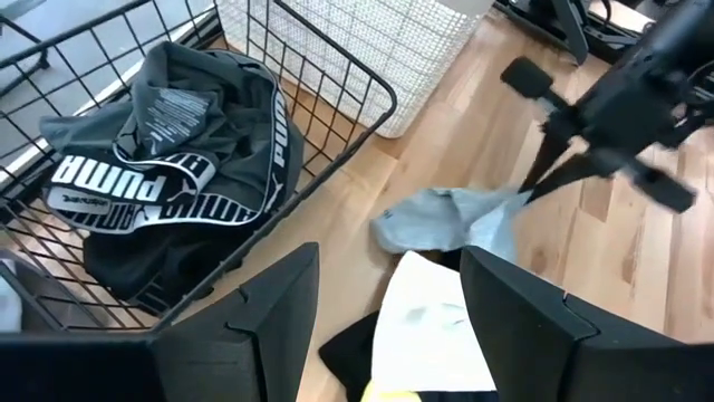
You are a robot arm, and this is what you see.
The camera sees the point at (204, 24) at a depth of 0.443 m.
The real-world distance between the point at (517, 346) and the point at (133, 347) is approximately 0.071 m.
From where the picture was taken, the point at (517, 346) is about 0.076 m away.
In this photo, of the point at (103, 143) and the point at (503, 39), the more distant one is the point at (503, 39).
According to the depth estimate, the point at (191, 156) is 0.274 m from the camera.
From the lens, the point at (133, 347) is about 0.035 m away.
